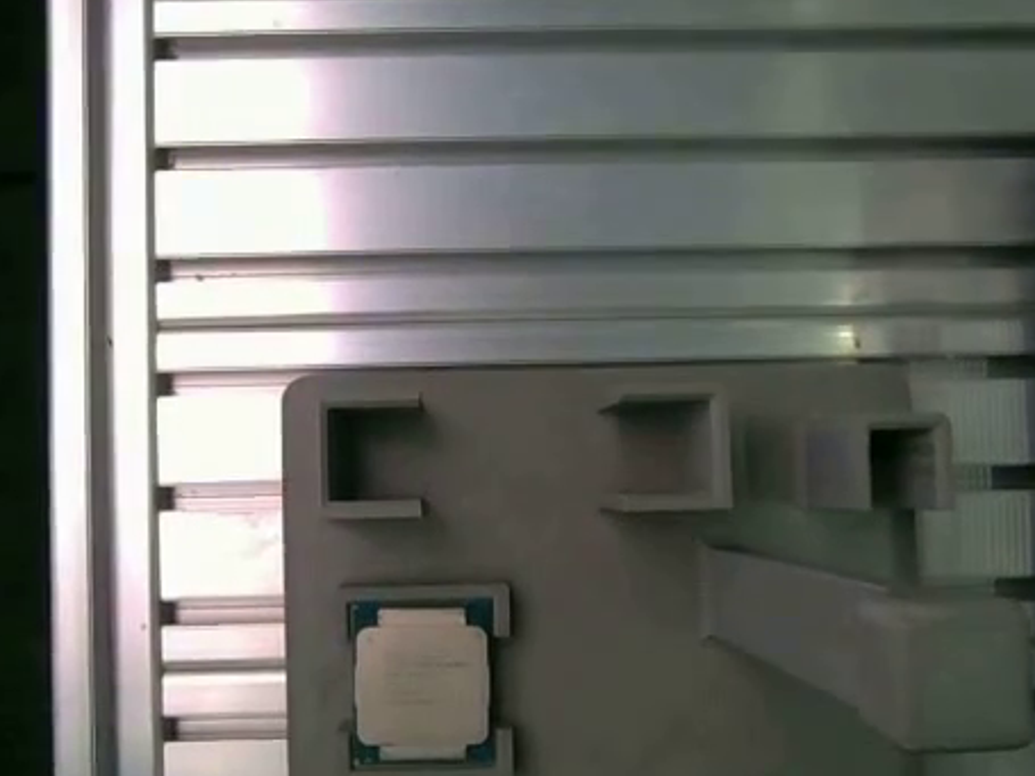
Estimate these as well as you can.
Q1. Need to know how long the grey fixture block located at (874,458) is before moving on.
A1. That's around 63 mm.

Q2. How wide does the grey fixture block located at (874,458) measure?
A2. 29 mm

Q3. What's the depth of the grey fixture block located at (874,458) in this frame?
A3. 299 mm, roughly.

